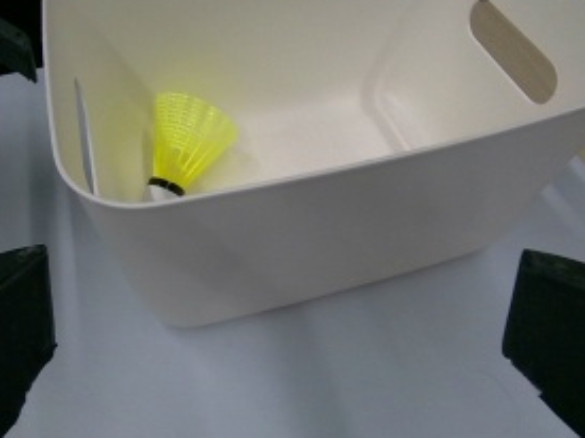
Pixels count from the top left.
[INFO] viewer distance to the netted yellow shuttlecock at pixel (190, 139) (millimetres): 309
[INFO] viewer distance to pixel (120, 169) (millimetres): 294
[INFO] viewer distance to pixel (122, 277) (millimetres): 299
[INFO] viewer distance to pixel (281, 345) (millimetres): 284
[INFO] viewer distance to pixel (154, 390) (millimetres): 262
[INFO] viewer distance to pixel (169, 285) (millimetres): 218
